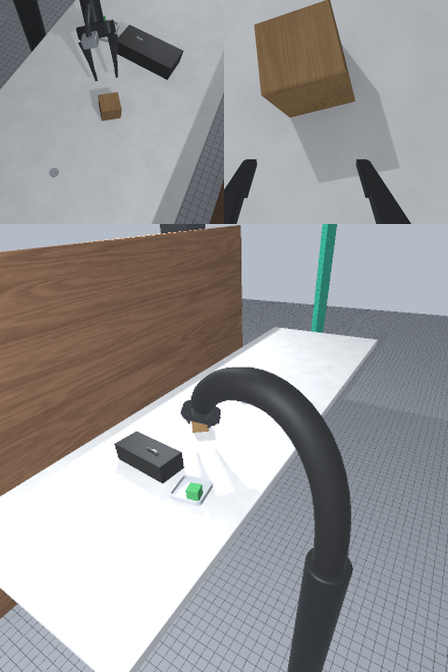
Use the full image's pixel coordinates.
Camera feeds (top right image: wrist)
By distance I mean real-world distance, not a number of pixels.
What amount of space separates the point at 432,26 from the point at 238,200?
0.187 metres

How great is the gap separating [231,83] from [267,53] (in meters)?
0.084

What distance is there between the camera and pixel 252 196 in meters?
0.182

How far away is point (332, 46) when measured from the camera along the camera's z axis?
0.146 meters

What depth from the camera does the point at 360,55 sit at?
20.3 centimetres

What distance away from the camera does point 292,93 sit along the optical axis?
153 mm

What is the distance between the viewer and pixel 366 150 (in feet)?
0.588

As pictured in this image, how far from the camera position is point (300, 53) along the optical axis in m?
0.148

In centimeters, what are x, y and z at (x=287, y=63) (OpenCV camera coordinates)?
(-3.1, -3.1, 14.8)

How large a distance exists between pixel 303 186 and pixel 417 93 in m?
0.110

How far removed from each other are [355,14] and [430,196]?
0.514 ft

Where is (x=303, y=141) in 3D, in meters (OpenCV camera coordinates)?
(-0.026, 0.023, 0.189)

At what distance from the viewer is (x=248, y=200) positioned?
18.2cm

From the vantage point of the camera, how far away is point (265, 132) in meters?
0.196
